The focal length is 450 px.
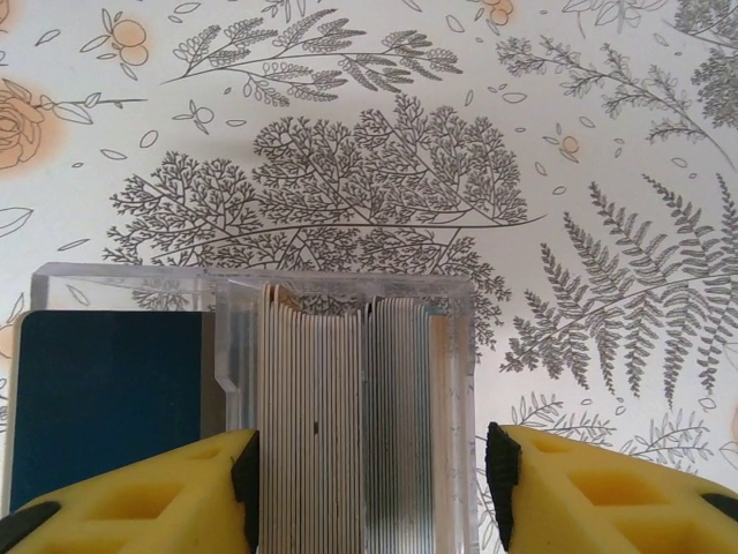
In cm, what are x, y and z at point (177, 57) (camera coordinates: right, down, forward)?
(-6.8, -7.7, 15.6)

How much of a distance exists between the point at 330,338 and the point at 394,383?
1.8 cm

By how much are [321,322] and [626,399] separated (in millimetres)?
156

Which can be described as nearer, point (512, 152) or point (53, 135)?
point (53, 135)

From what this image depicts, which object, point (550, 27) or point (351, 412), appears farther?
point (550, 27)

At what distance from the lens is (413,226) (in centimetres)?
17.2

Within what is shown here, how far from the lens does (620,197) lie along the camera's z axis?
197 mm

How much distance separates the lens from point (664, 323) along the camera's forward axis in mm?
196

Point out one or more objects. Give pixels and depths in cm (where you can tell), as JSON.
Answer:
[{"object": "table", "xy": [346, 69], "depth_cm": 17.1}, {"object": "dark blue panel", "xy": [104, 392]}, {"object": "credit cards", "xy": [334, 416], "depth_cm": 9.2}]

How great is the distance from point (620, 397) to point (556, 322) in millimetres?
44

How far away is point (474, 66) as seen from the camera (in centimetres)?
18.5

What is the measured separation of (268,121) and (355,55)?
44mm

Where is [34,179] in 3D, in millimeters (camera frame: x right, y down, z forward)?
(-108, -31, 142)

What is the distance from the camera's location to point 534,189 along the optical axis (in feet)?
0.611

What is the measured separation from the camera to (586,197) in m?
0.192

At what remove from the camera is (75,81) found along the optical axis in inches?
5.80

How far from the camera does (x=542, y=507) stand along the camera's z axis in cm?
6.7

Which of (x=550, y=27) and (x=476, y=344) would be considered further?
(x=550, y=27)
